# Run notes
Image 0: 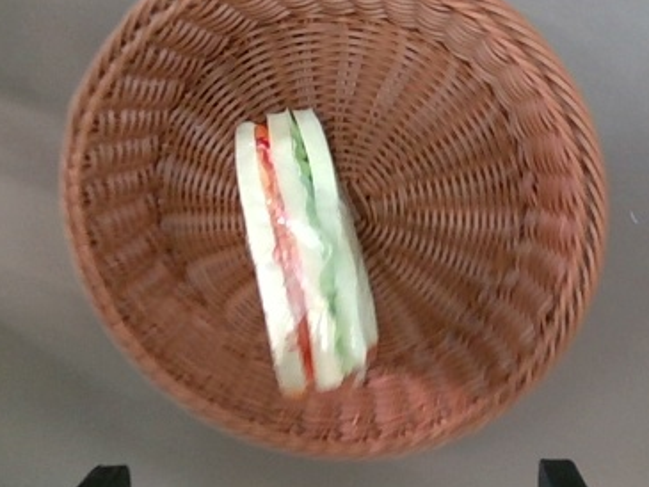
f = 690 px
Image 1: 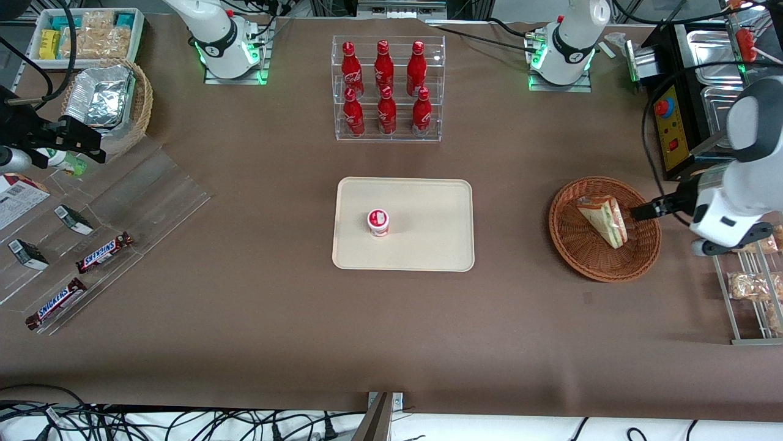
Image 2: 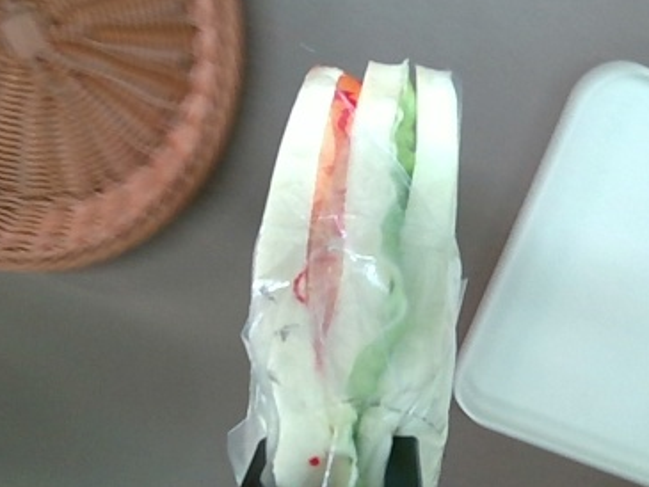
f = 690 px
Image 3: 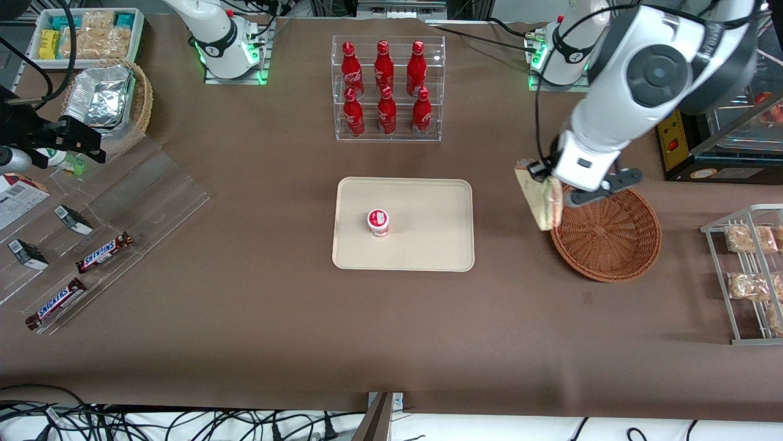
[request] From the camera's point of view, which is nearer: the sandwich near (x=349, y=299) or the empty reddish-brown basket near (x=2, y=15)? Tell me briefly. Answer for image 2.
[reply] the sandwich
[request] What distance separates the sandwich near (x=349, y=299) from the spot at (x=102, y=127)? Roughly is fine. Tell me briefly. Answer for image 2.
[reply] Roughly 35cm in a straight line.
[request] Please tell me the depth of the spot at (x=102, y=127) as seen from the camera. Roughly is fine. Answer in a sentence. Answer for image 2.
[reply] The depth is 47cm.
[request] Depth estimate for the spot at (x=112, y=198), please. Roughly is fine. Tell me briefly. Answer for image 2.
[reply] Somewhere near 46cm.
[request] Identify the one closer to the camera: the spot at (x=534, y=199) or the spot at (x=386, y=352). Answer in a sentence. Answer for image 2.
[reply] The closer one is the spot at (x=386, y=352).
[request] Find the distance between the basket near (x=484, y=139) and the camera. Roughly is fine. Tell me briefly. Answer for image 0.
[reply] 39cm.
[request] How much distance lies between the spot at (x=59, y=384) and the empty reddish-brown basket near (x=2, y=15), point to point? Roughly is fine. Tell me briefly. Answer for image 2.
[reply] 26cm
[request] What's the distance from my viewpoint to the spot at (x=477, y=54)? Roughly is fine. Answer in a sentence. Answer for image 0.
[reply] I'd say 36cm.
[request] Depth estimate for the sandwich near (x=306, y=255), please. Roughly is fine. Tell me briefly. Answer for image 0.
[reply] Depth: 35cm.
